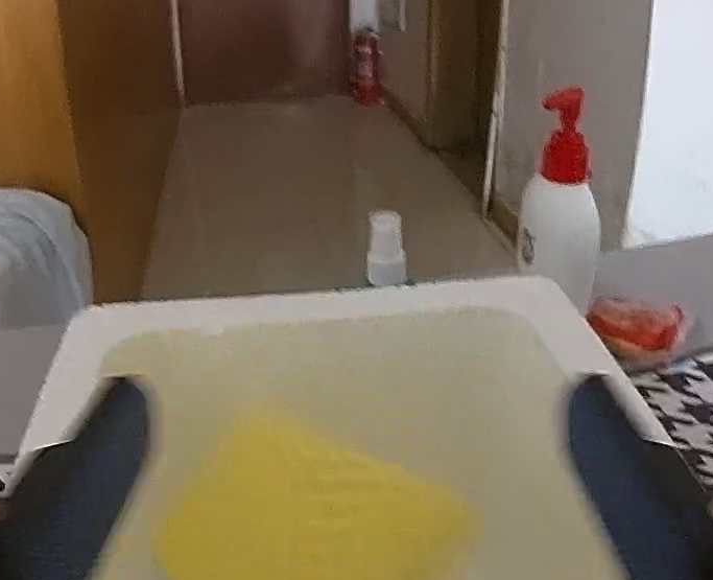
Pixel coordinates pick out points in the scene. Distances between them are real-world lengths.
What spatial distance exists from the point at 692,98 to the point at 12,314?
5.001ft

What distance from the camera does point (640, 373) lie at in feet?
1.40

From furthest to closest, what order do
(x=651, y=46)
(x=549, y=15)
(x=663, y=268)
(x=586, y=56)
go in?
(x=549, y=15)
(x=586, y=56)
(x=651, y=46)
(x=663, y=268)

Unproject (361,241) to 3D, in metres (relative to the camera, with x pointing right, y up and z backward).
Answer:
(0.018, 0.164, -2.204)

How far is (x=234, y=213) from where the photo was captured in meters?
2.40

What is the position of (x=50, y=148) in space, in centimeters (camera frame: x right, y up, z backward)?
(-65.0, 28.4, -123.1)

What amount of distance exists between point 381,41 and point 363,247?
6.042 ft

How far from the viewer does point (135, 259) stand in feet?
6.04

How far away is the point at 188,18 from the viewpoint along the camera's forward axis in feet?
11.06

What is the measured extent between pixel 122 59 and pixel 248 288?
0.81 metres

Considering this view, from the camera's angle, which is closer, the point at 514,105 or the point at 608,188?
the point at 608,188

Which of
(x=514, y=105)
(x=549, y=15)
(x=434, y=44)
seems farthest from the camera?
(x=434, y=44)

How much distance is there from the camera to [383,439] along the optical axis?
0.789ft

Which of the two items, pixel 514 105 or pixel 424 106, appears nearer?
pixel 514 105

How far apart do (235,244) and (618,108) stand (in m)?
1.34

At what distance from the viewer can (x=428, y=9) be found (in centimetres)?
264.8

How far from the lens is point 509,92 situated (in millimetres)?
2031

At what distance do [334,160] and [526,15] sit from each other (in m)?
1.24

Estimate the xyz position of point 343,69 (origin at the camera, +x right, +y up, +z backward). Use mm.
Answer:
(-76, 1323, -3721)

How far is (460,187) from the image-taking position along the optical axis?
2.56 meters

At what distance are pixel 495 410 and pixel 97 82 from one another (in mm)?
1506

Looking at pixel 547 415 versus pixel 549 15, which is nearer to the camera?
pixel 547 415

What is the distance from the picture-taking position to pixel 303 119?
3360mm
